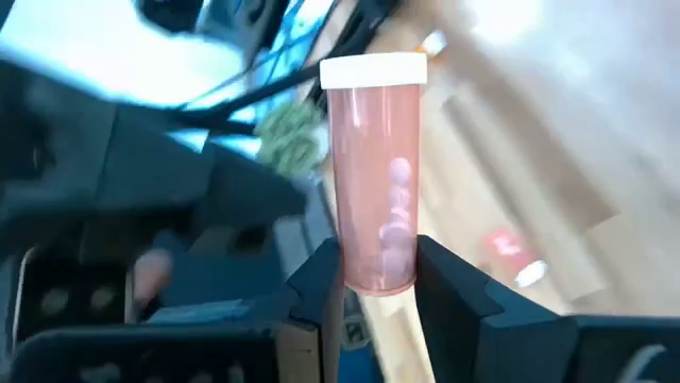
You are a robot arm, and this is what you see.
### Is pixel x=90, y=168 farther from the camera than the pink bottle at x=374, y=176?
Yes.

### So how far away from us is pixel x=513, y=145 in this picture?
Maybe 38.2 cm.

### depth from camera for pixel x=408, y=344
Roughly 49.9 cm from the viewpoint.

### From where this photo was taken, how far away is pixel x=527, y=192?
About 36.7 cm.

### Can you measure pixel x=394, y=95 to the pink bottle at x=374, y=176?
Roughly 2.1 cm in a straight line.

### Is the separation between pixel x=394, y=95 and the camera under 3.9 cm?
No.

